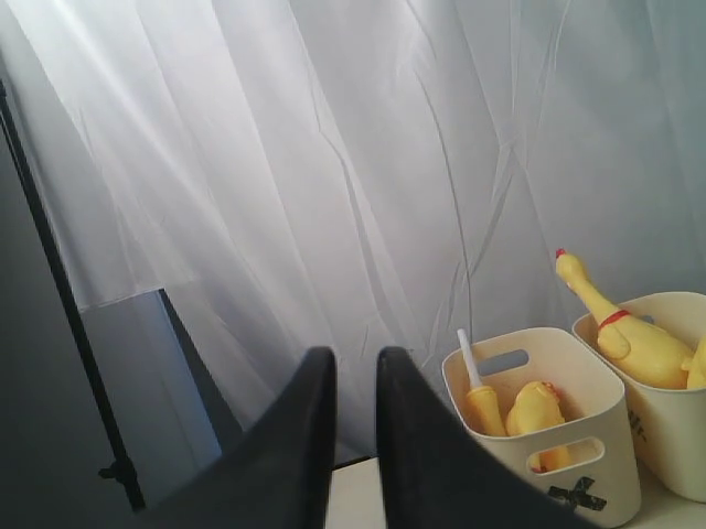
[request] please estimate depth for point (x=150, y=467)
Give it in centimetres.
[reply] 120.5
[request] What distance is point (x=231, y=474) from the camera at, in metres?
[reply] 0.070
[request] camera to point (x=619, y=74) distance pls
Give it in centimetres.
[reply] 89.6
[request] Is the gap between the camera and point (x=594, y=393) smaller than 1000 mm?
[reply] Yes
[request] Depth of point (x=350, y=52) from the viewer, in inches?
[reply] 35.1
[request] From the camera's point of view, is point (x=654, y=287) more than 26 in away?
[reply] Yes
